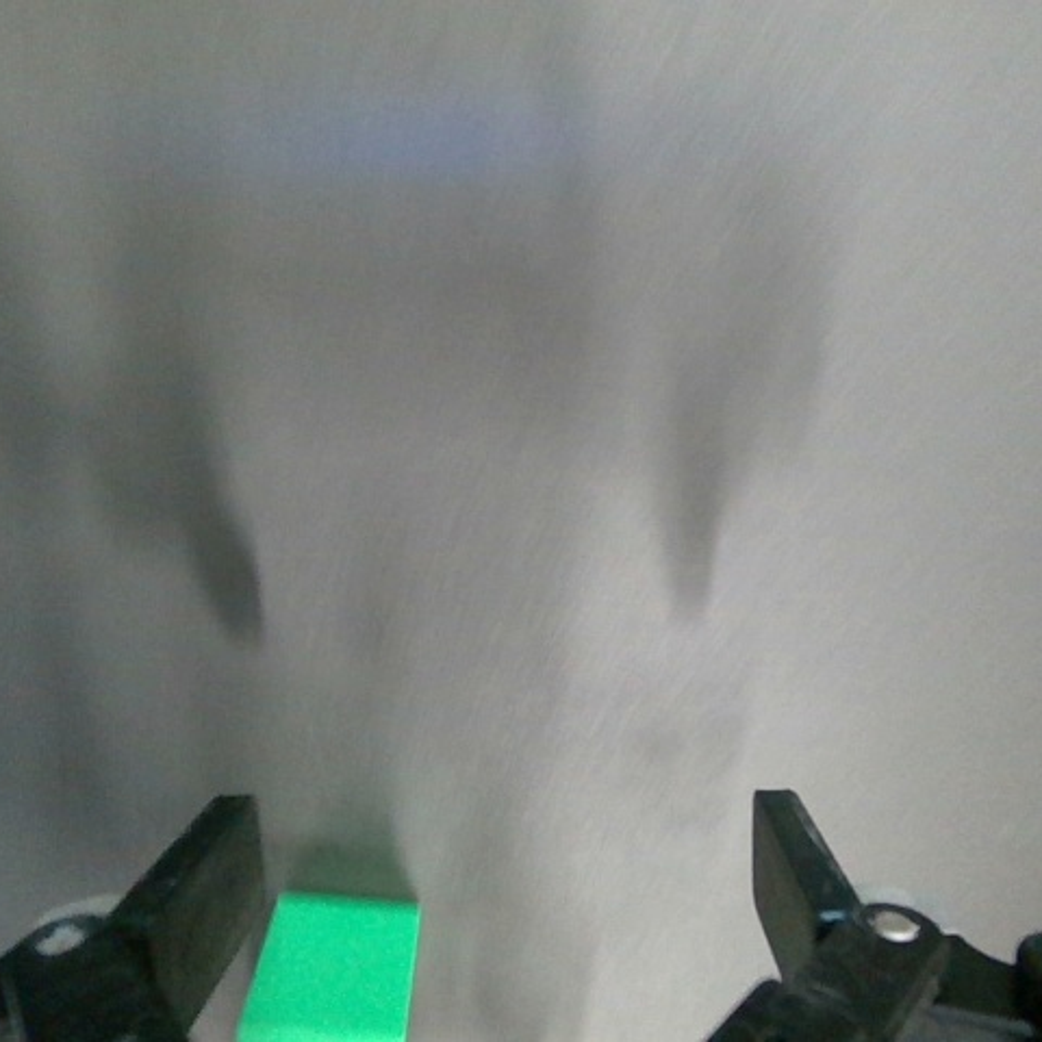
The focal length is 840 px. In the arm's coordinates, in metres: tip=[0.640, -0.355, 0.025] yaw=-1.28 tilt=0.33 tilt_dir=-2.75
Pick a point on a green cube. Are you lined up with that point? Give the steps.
Green cube: pixel (335, 964)
Where the gripper would land: (511, 760)
Error right in the picture ≈ -0.041 m
Error up in the picture ≈ -0.039 m
Picture right, in the arm's axes = (cos(yaw), sin(yaw)) = (cos(-1.28), sin(-1.28)) = (0.287, -0.958)
Picture up, in the arm's axes = (-sin(yaw), cos(yaw)) = (0.958, 0.287)
Move = error right * picture right + error up * picture up = -0.041 * (0.287, -0.958) + (-0.039) * (0.958, 0.287) = (-0.049, 0.028) m
New position = tip + move = (0.640, -0.355) + (-0.049, 0.028) = (0.591, -0.327) m
Distance to move = sqrt((-0.049)^2 + 0.028^2) = 0.056 m
Lined up (within 0.02 m)? 0.056 >= 0.02, so no
